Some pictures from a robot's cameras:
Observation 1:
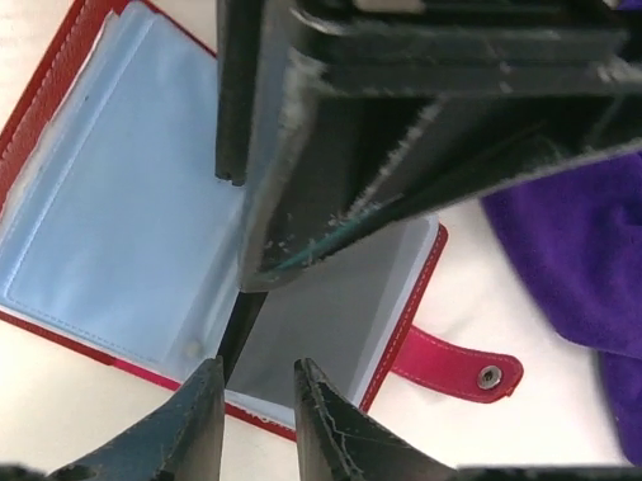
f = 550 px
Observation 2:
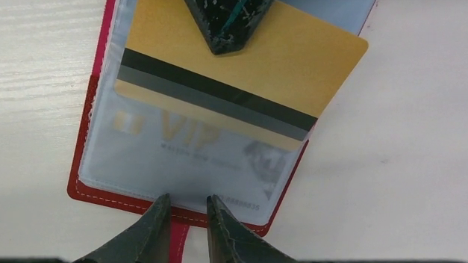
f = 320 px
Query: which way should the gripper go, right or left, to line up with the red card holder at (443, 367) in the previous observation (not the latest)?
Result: right
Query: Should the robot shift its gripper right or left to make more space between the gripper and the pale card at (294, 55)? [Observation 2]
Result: left
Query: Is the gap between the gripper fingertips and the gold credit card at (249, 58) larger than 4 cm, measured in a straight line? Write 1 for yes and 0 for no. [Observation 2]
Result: 1
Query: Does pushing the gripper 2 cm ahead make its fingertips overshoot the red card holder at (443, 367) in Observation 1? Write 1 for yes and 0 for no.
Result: 0
